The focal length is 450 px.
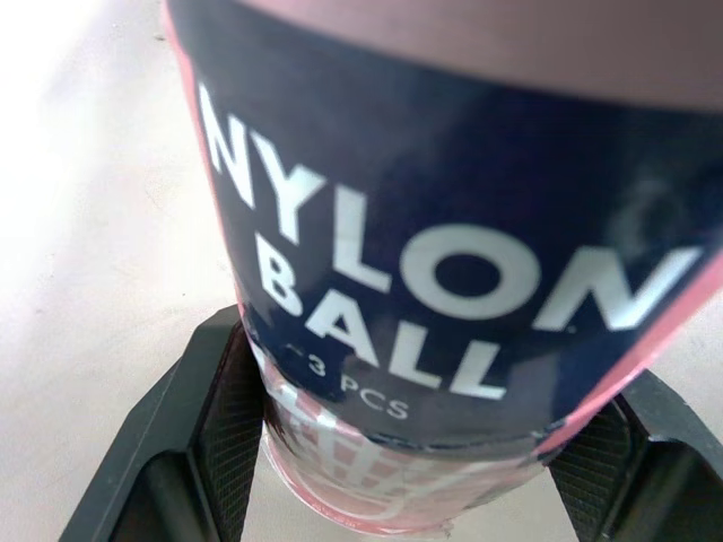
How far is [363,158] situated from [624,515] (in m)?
0.06

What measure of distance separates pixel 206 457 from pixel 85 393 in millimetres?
68

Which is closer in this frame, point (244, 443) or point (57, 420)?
point (244, 443)

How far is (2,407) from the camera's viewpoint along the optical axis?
0.350 ft

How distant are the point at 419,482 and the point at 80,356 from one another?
0.09m

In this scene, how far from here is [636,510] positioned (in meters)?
0.06

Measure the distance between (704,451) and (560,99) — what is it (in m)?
0.05

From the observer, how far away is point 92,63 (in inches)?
6.15

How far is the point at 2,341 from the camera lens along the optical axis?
11.3 centimetres

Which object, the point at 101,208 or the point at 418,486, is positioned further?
the point at 101,208

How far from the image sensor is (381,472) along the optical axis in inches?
2.67

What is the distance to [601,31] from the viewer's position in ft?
0.11

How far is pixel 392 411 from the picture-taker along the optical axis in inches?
2.28

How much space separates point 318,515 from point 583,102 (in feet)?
0.28

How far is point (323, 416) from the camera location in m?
0.06

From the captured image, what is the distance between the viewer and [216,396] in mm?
62

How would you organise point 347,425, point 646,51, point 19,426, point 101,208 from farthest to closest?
point 101,208 → point 19,426 → point 347,425 → point 646,51

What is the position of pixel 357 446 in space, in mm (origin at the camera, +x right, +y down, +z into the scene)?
(-1, 26, 65)

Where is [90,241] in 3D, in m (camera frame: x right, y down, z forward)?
(-0.078, -0.008, 0.125)

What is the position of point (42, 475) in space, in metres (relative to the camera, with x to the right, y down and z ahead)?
(-0.074, 0.048, 0.101)

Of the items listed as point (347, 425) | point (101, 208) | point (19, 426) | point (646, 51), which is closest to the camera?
point (646, 51)
